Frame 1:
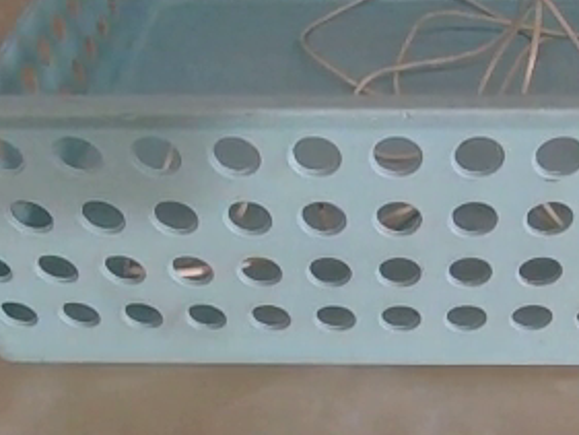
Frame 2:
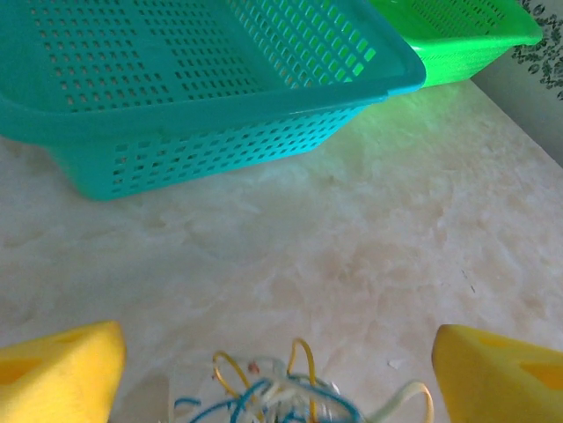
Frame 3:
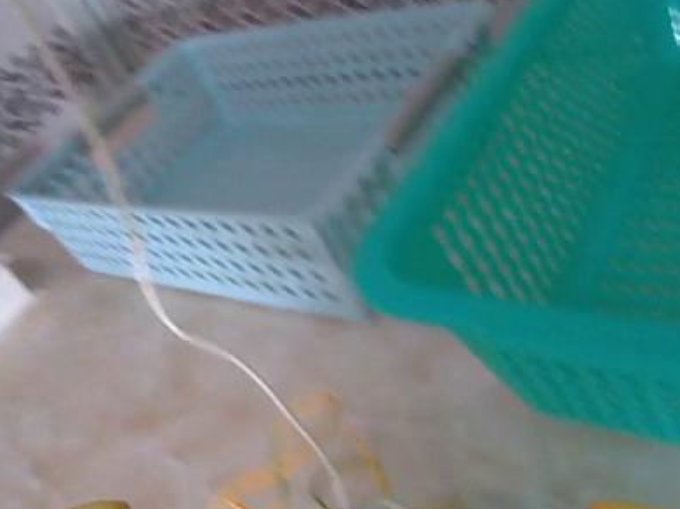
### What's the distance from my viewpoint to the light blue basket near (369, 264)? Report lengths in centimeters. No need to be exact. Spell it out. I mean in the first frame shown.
seventeen centimetres

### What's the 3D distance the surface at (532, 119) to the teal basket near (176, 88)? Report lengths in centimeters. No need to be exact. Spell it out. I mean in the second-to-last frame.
fifty-seven centimetres

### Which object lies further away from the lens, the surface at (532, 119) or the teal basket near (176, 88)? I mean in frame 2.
the surface at (532, 119)

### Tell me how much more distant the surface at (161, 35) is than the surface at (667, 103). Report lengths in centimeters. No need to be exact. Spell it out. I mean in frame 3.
thirty-five centimetres

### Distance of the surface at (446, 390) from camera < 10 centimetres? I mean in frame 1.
no

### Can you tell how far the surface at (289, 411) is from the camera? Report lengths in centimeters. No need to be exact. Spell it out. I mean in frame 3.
thirty-four centimetres

